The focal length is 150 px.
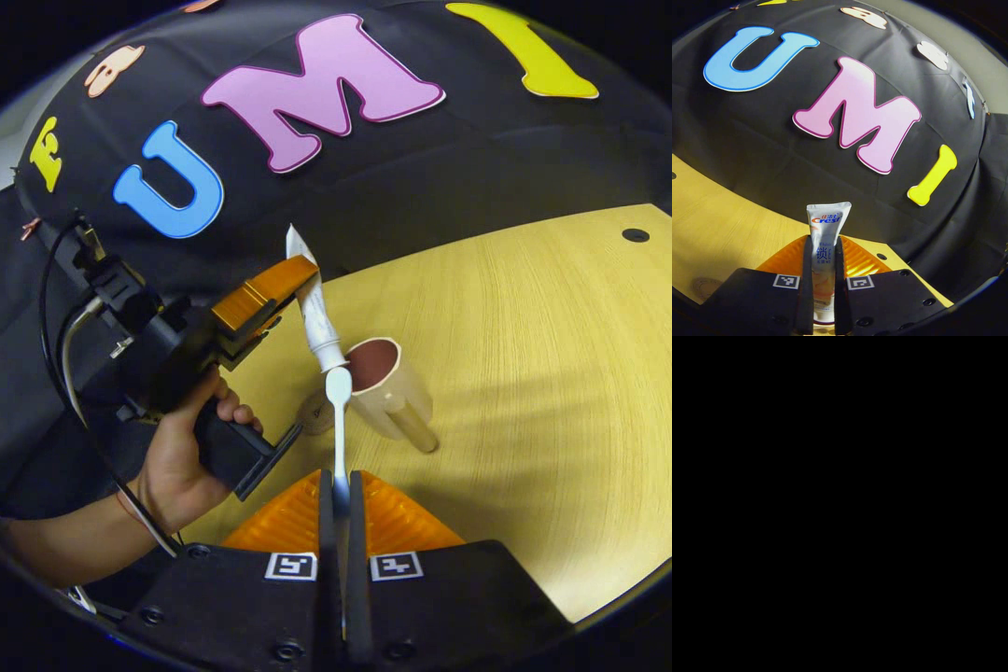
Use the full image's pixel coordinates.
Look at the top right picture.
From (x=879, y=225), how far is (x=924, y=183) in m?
0.27

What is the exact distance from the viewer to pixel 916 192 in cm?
54.9

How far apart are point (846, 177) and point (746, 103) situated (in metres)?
0.40

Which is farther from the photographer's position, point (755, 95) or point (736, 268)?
point (755, 95)

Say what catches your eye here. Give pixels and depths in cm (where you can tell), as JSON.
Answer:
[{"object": "white toothpaste tube", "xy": [826, 228], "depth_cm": 12.8}, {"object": "coaster", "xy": [706, 285]}]

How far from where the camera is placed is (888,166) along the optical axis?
49.4 cm

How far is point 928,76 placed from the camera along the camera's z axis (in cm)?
43.4

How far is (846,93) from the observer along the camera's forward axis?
390mm

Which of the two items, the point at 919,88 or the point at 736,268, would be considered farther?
the point at 919,88

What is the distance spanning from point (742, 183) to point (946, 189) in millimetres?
855

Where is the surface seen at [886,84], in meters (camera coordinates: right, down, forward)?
(0.162, -0.318, 0.410)

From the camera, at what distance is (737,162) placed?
384 mm

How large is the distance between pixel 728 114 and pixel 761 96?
4.66 inches

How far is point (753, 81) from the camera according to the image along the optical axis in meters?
0.30

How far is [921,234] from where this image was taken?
0.66 m

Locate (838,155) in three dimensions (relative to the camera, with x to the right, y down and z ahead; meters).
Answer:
(-0.004, -0.043, 0.444)

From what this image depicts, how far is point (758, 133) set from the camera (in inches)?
14.55
